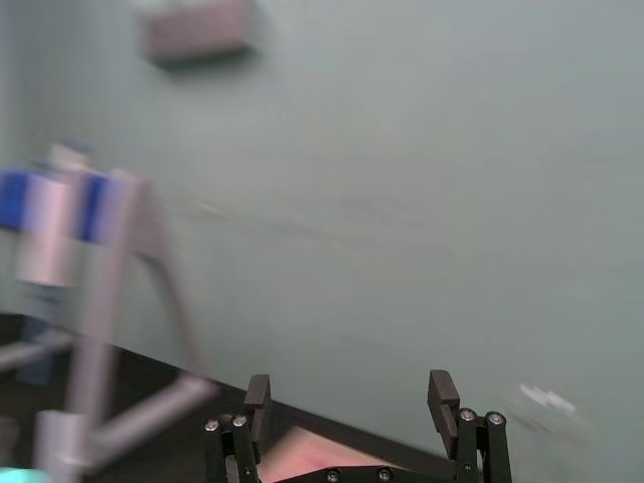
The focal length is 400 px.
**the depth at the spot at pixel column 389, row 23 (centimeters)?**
59.7

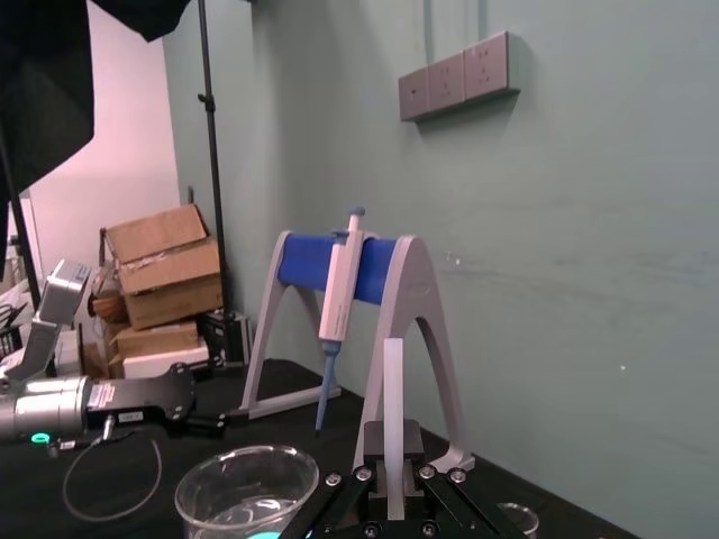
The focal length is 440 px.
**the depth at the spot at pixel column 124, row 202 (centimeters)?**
240.0

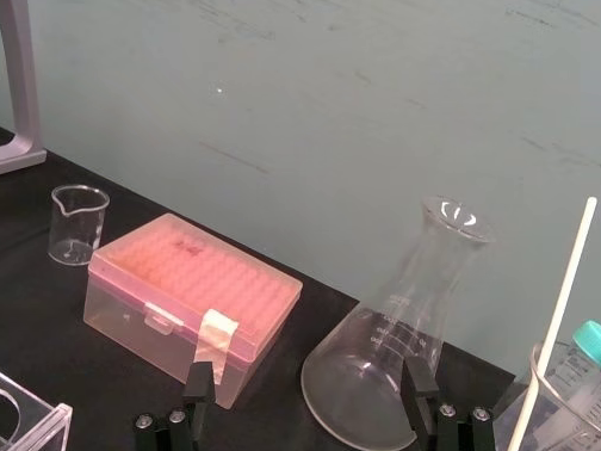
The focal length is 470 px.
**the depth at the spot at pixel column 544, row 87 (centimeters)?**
56.0

